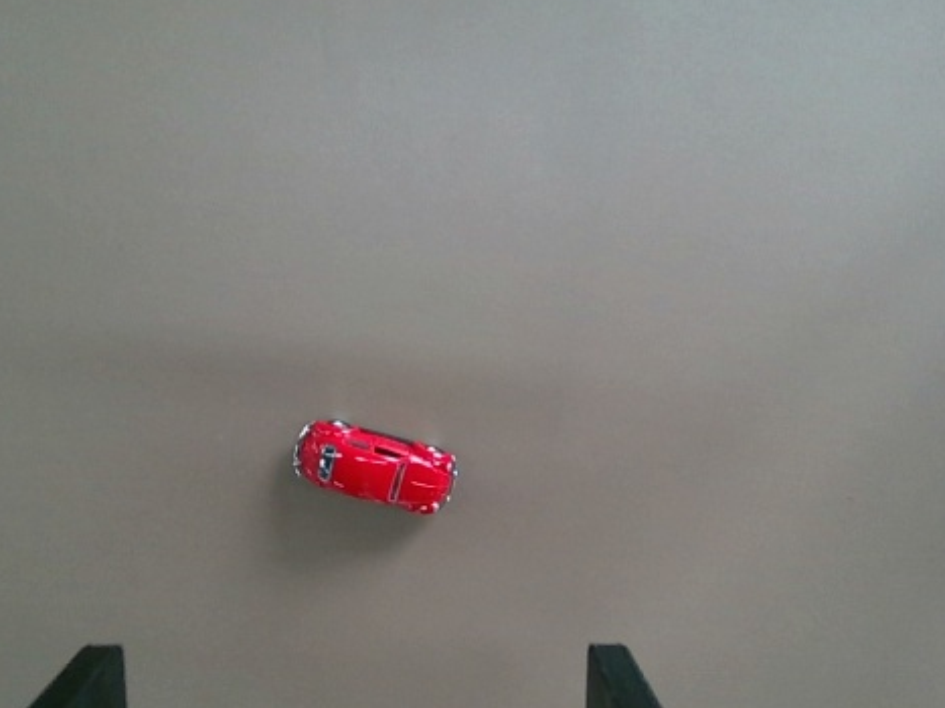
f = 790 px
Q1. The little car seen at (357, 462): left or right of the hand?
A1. left

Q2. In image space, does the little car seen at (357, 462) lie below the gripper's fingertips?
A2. no

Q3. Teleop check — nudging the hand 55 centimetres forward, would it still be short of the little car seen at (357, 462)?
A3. no

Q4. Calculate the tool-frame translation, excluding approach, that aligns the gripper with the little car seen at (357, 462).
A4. left: 2.3 centimetres, then down: 3.2 centimetres

